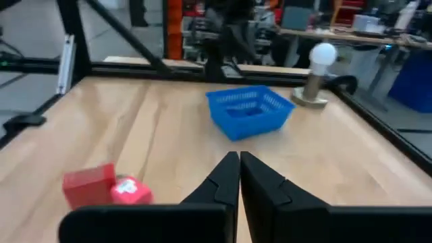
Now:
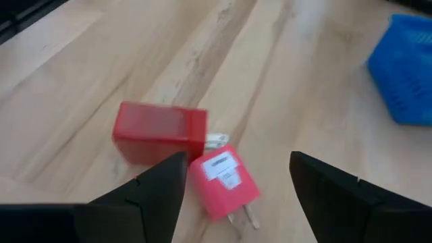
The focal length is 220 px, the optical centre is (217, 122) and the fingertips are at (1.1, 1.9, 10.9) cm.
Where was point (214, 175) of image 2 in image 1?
[123, 190]
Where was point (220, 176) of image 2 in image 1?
[126, 189]
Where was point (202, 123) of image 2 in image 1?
[111, 169]
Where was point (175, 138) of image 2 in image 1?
[96, 180]
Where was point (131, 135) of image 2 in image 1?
[73, 186]
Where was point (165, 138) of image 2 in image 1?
[91, 182]
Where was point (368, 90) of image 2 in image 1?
[216, 132]
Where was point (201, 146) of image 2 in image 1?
[112, 180]
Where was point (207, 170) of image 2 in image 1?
[119, 189]
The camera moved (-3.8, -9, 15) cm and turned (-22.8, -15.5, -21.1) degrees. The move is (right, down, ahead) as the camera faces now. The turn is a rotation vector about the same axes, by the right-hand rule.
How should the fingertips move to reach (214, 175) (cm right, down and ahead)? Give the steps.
Same point in image 1: (123, 190)
Lens distortion: small
Corrected for the turn = (123, 190) rotated by (22.8, 15.5, 21.1) degrees = (187, 76)
Parallax in y = 76 - 175 = -99 px
Pixels from centre = 76 - 122 = -46 px
Depth = (focal length · move down - pixels from centre · move ahead) / parallax = (220 · (-9) - (-46) · 15) / (-99) = (-1980 - (-690)) / (-99) = -1290 / (-99) = 13.0 cm
Right of the camera = (x - centre x) · depth / focal length = (214 - 217) · 13.0 / 220 = -0.2 cm
Down from the camera = (y - centre y) · depth / focal length = (175 - 122) · 13.0 / 220 = 3.1 cm
Offset = (right, down, depth) - fingertips = (-0.2, 3.1, 13.0) - (1.1, 1.9, 10.9) = (-1.3, 1.2, 2.1) cm
Would closing now pinch that exact spot? no
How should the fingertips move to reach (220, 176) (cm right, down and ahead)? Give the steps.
Same point in image 1: (126, 189)
Lens distortion: small
Corrected for the turn = (126, 189) rotated by (22.8, 15.5, 21.1) degrees = (190, 76)
Parallax in y = 76 - 176 = -100 px
Pixels from centre = 76 - 122 = -46 px
Depth = (focal length · move down - pixels from centre · move ahead) / parallax = (220 · (-9) - (-46) · 15) / (-100) = (-1980 - (-690)) / (-100) = -1290 / (-100) = 12.9 cm
Right of the camera = (x - centre x) · depth / focal length = (220 - 217) · 12.9 / 220 = 0.2 cm
Down from the camera = (y - centre y) · depth / focal length = (176 - 122) · 12.9 / 220 = 3.2 cm
Offset = (right, down, depth) - fingertips = (0.2, 3.2, 12.9) - (1.1, 1.9, 10.9) = (-0.9, 1.3, 2.0) cm
Would closing now pinch that exact spot? no
